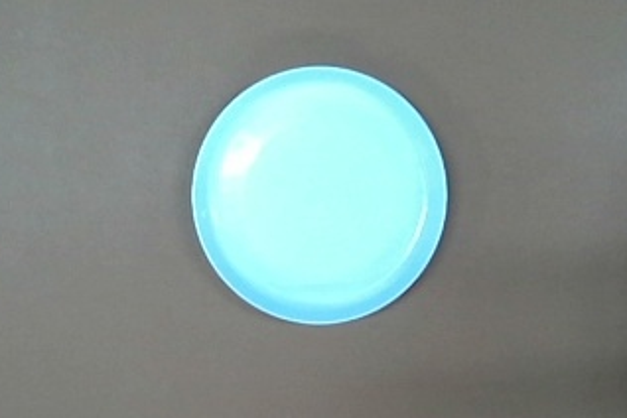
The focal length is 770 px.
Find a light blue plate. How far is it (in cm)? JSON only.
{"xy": [320, 192], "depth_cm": 56.9}
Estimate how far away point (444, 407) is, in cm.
59.8
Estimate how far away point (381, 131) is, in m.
0.559
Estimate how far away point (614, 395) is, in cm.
59.5
